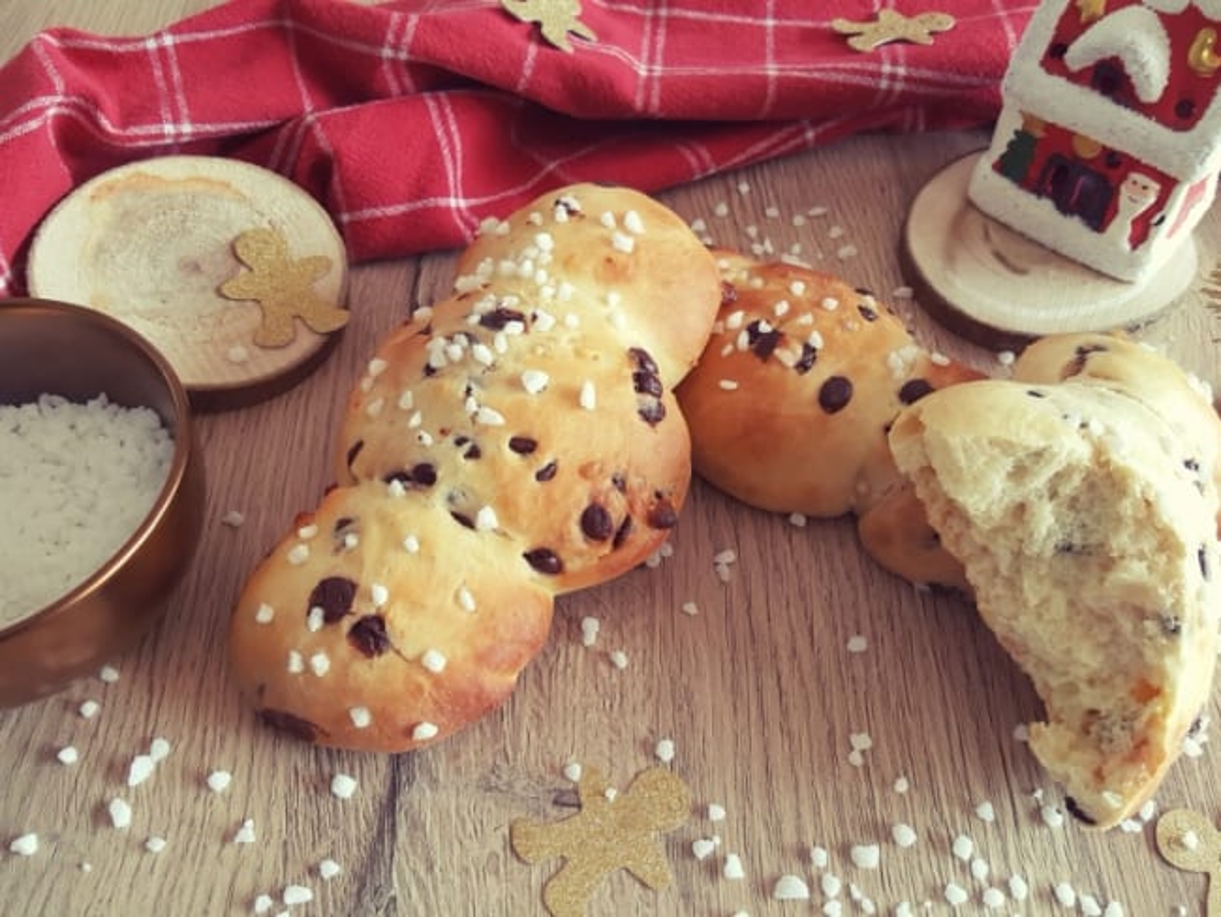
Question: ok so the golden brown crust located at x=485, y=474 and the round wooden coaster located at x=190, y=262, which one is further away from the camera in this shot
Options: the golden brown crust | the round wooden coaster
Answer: the round wooden coaster

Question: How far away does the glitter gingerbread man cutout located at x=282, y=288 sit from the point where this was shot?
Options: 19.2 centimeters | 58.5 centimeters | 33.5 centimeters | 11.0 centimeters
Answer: 58.5 centimeters

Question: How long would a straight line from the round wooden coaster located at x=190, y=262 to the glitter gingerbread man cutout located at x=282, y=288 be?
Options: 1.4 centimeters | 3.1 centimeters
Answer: 3.1 centimeters

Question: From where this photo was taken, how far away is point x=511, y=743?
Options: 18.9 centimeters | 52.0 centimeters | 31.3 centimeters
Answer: 52.0 centimeters

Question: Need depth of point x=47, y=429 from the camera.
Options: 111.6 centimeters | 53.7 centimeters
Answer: 53.7 centimeters

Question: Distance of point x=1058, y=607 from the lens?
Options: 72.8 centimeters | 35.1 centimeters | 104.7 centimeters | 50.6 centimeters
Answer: 50.6 centimeters

